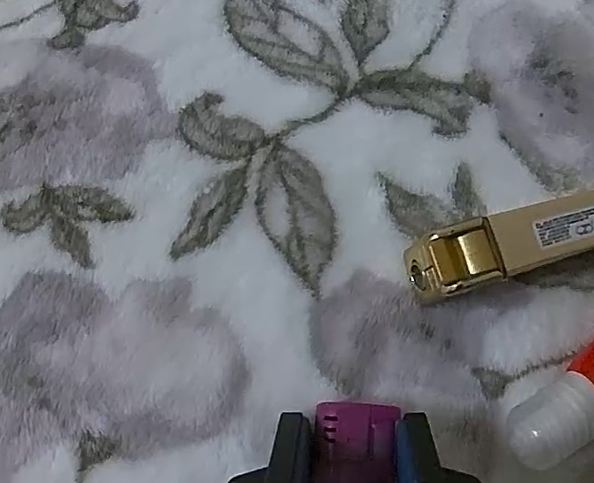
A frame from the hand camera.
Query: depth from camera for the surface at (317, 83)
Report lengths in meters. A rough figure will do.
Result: 0.16 m.
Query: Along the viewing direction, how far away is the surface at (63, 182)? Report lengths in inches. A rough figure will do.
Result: 5 in.
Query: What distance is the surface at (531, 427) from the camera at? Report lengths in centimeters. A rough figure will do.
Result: 12 cm.
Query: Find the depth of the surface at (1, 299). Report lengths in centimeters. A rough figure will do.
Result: 12 cm.
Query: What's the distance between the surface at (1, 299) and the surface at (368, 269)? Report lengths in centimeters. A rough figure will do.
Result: 9 cm.
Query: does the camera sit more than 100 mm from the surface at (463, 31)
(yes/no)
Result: Yes.
